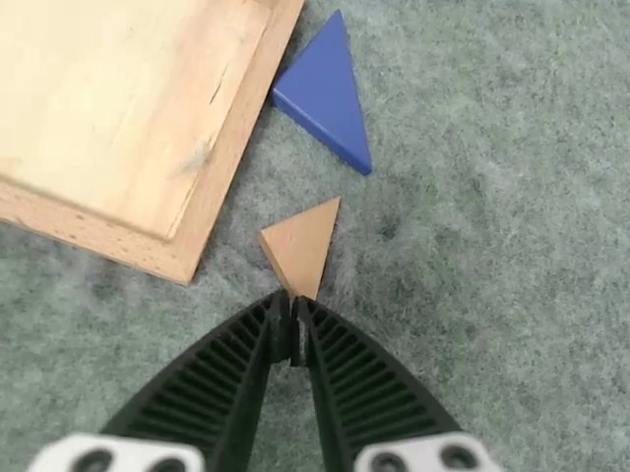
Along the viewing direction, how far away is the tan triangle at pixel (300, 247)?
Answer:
It's about 15.5 cm away.
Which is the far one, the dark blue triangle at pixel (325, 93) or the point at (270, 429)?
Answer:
It would be the dark blue triangle at pixel (325, 93).
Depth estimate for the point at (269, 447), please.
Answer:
The depth is 14.1 cm.
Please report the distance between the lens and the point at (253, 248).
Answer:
Around 15.6 cm.
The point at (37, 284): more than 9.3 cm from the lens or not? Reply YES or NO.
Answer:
YES
